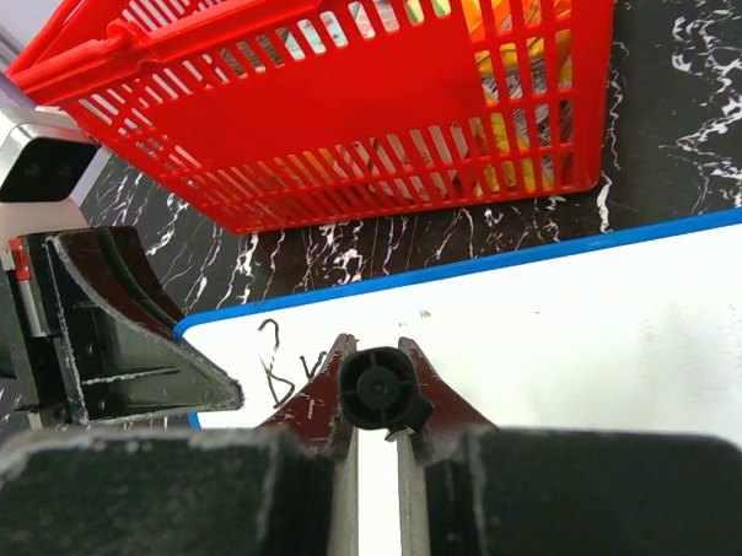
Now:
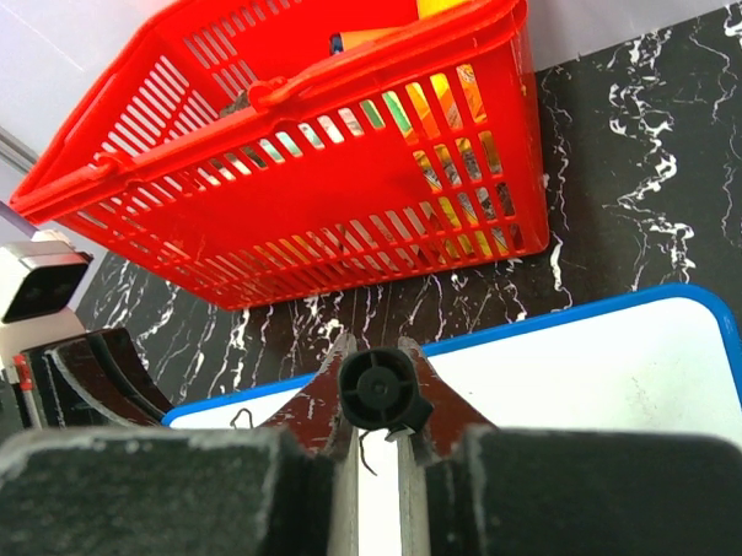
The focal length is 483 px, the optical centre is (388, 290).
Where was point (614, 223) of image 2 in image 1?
[671, 166]
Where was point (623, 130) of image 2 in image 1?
[687, 67]
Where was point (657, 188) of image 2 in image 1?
[723, 130]
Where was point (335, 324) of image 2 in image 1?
[354, 254]
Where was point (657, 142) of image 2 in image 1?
[726, 82]
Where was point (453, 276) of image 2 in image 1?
[487, 211]
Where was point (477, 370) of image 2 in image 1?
[553, 287]
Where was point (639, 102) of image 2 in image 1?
[708, 37]
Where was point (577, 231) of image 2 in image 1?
[629, 171]
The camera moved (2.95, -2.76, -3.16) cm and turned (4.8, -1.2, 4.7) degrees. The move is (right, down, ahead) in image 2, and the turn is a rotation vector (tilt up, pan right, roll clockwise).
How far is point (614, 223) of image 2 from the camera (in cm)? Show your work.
Same point in image 1: (671, 166)
Lens distortion: small
With the camera's turn undone = (671, 166) rotated by (-4.8, 1.2, -4.7) degrees = (670, 184)
Shift in x = 670 − 614 = 56 px
Pixels from centre = 670 − 388 = 282 px
Depth = (focal length × move right − pixels from centre × move ahead) / shift = (483 × 2.95 − 282 × (-3.16)) / 56 = (1424.85 − (-891.12)) / 56 = 2315.97 / 56 = 41.4 cm
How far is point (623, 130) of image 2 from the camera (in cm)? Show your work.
Same point in image 1: (687, 67)
Lens distortion: small
With the camera's turn undone = (687, 67) rotated by (-4.8, 1.2, -4.7) degrees = (673, 89)
Shift in x = 673 − 623 = 50 px
Pixels from centre = 673 − 388 = 285 px
Depth = (focal length × move right − pixels from centre × move ahead) / shift = (483 × 2.95 − 285 × (-3.16)) / 50 = (1424.85 − (-900.6)) / 50 = 2325.45 / 50 = 46.5 cm
